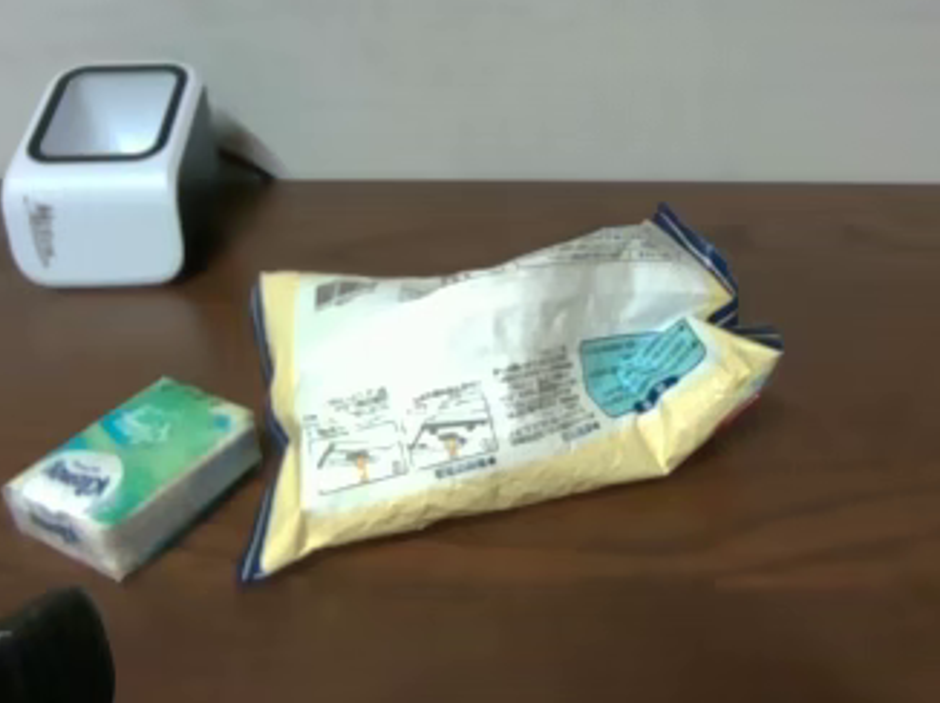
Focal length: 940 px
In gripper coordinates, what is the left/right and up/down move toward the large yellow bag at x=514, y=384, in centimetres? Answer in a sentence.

You'd move 2.0 cm left and 8.6 cm down.

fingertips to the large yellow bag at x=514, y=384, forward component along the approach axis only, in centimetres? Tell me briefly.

Estimated 22.1 cm.

